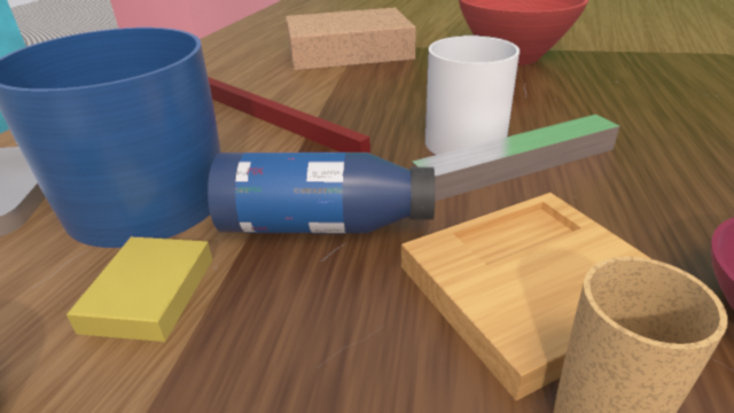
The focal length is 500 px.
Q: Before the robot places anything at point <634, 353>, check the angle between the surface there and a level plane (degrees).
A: 89°
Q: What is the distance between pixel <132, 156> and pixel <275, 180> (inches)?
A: 3 inches
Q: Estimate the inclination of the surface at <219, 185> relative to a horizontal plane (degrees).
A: 47°
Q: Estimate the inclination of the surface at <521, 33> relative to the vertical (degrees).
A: 30°
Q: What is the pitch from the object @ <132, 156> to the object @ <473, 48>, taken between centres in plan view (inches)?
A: 9 inches
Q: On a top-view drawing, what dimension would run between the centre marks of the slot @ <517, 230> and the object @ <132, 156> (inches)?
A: 9 inches
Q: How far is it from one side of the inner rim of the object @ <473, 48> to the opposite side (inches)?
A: 2 inches
